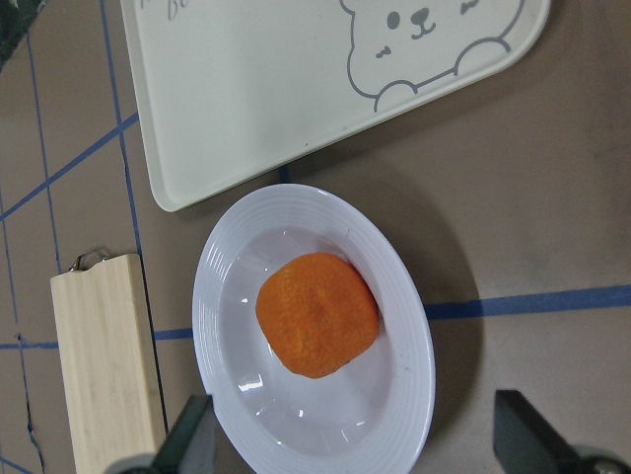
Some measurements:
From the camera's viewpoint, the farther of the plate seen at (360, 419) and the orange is the plate.
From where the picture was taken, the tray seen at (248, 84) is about 14.7 in away.
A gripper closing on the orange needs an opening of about 2.6 in.
